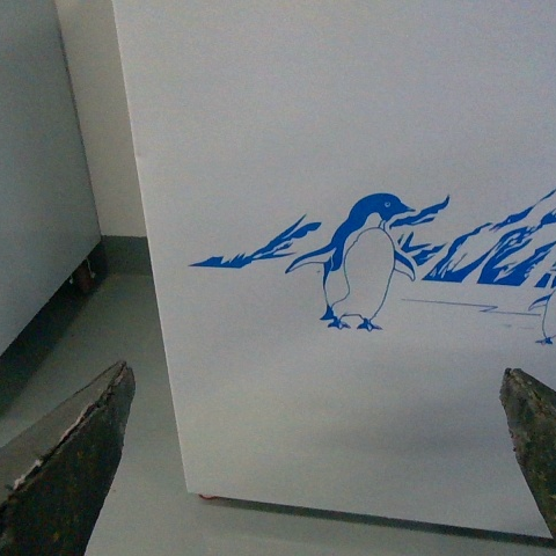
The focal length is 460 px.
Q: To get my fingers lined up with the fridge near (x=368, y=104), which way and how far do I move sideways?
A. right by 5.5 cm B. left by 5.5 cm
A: A
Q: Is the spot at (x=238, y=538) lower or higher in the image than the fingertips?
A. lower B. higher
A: A
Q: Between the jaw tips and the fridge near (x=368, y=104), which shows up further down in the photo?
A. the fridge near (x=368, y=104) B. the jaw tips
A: B
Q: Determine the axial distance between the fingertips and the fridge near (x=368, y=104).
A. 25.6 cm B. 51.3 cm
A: A
